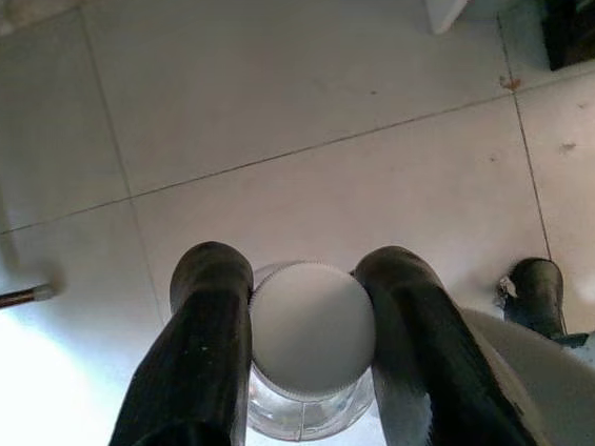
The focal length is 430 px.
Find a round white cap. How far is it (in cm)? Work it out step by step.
Pixel: (313, 333)
Opposite edges: (308, 262), (317, 398)
Span in pixels = √((317 - 308)² + (398 - 262)²) = 136 px
Actual span ≈ 2.8 cm
Depth = focal length × actual span / span in pixels = 430 × 2.8 / 136 = 8.9 cm
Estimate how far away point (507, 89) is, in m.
0.619
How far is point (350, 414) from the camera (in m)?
0.111
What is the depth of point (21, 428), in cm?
76.1
